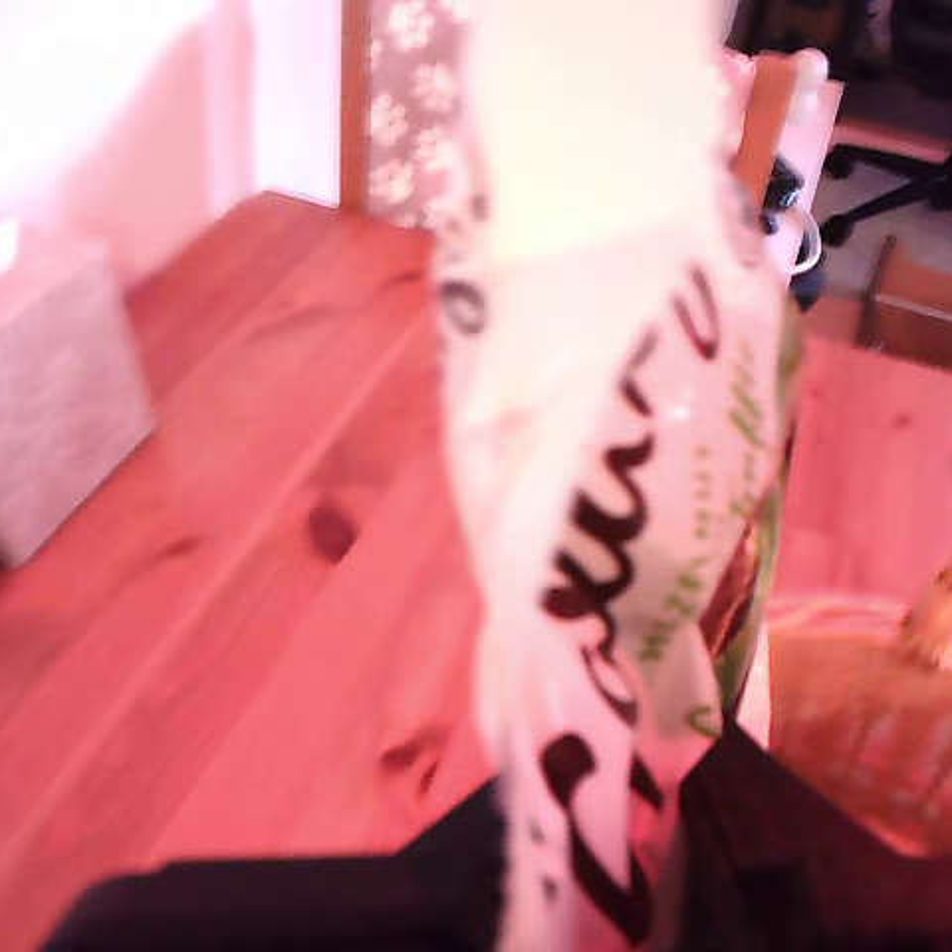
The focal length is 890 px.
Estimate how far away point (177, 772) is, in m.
0.391
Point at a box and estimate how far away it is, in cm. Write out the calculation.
Position in the image: (60, 407)
Edge pixels: (58, 233), (58, 526)
Apparent span = 526 - 233 = 293 px
Physical span ≈ 14.9 cm
Depth = focal length · physical span / apparent span = 890 · 14.9 / 293 = 45.3 cm
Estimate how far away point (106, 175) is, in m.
0.572
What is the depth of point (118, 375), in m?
0.482
